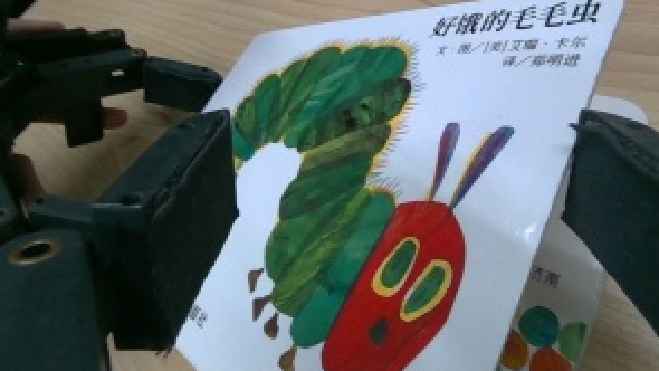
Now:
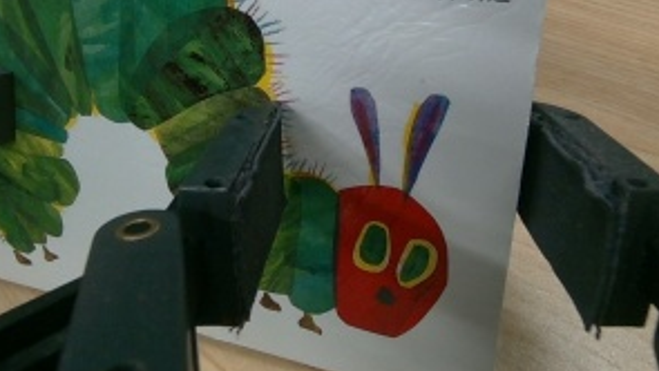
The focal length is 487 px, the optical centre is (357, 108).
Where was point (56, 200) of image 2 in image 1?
hidden
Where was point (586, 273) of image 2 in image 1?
on the gripper
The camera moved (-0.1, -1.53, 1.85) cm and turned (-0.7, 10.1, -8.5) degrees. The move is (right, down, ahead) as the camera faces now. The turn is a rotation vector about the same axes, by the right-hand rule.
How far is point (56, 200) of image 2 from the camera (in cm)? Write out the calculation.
Same point in image 1: hidden, so can't triangulate
Depth: about 14.0 cm
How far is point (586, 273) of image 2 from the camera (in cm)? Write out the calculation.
Same point in image 1: it moves with the camera, so can't triangulate
Depth: about 7.5 cm
